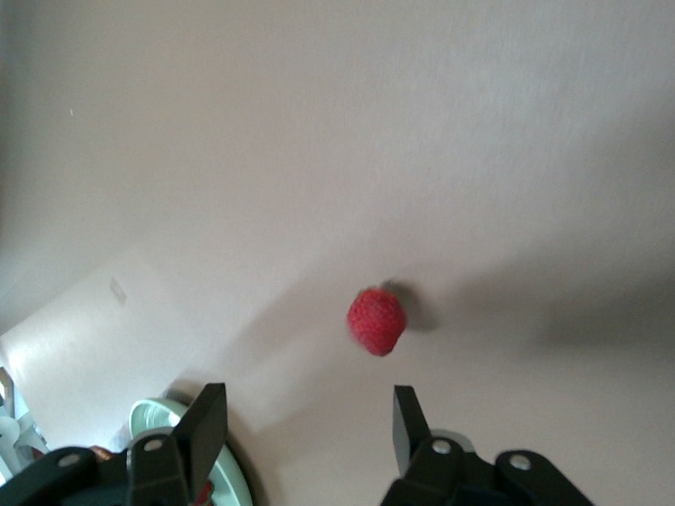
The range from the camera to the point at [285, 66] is 0.237m.
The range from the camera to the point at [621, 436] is 0.189m.
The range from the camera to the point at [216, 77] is 0.273m.
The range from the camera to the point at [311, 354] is 0.302m.
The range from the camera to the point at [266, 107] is 0.255m.
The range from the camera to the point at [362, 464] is 0.306m.
